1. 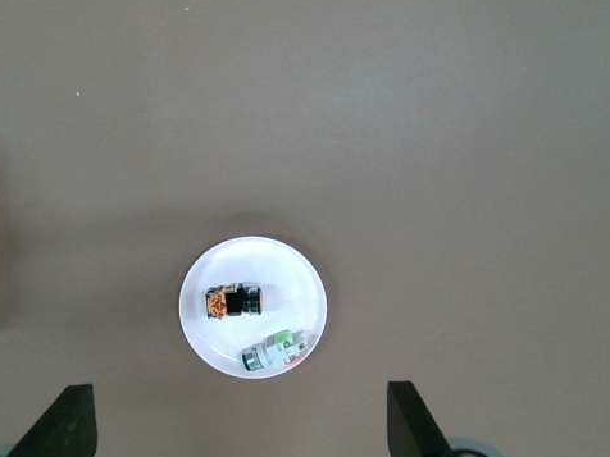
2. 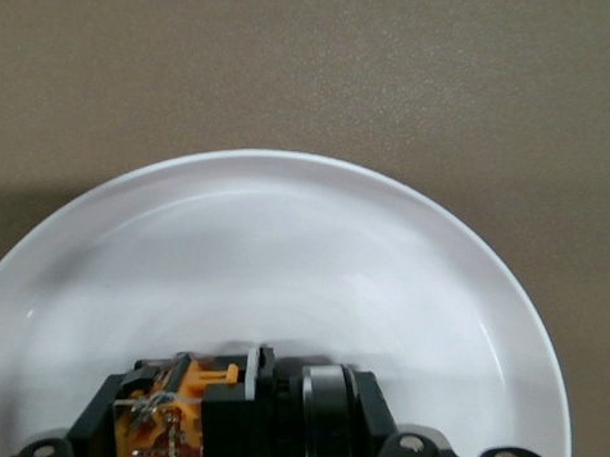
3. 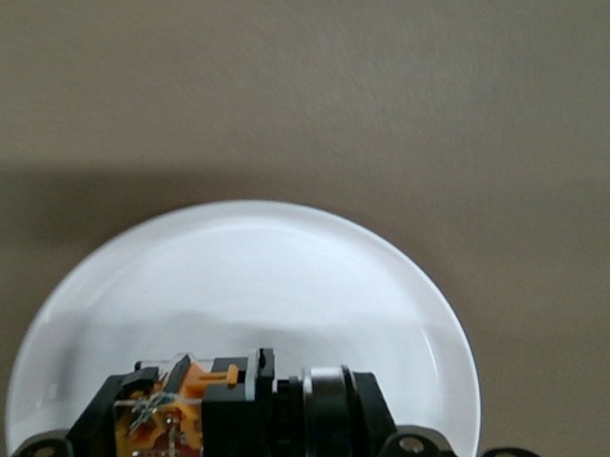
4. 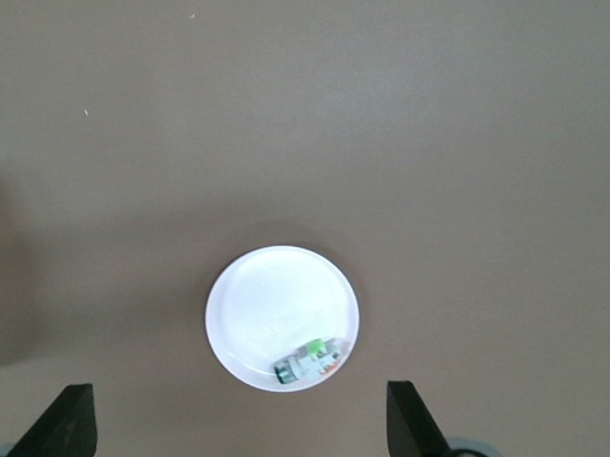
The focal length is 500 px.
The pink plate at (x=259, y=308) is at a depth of 24.0 inches.
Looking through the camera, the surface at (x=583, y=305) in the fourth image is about 25.2 inches away.
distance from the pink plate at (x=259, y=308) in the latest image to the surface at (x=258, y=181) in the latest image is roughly 6.1 inches
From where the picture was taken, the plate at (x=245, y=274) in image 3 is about 7.7 inches away.
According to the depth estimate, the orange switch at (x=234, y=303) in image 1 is 23.7 inches from the camera.
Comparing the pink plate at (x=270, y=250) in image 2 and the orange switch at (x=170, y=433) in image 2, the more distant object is the pink plate.
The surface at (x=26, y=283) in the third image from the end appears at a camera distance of 5.4 inches.
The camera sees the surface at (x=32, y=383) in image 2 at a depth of 5.7 inches.
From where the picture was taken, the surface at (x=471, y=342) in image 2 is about 6.2 inches away.
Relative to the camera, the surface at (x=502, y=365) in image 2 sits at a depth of 6.2 inches.
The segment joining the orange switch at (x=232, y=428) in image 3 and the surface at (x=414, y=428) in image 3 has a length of 4.1 inches.
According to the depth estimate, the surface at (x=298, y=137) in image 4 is 23.0 inches from the camera.
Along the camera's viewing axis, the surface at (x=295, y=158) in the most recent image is 23.1 inches out.
